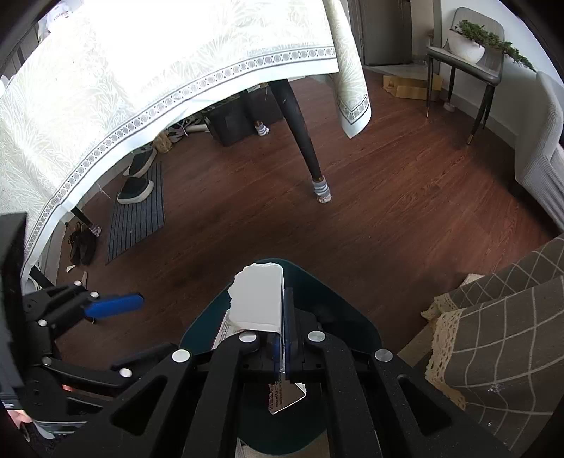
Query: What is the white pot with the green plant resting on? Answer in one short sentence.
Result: It is resting on the seat of a grey chair.
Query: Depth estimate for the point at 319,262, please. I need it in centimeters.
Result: 58.3
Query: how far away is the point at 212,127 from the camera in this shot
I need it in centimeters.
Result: 91.8
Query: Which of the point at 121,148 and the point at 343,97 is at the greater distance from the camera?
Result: point at 343,97
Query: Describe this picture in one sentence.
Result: A dark gripper is seen from above in a room with a dark wooden floor, a table with a pale patterned cloth, a grey chair with a potted plant on it, and a checked grey fabric at the right.
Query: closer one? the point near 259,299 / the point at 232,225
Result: point near 259,299
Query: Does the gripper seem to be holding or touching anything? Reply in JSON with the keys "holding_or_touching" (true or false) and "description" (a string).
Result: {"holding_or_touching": true, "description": "a thin white object with an irregular outline"}
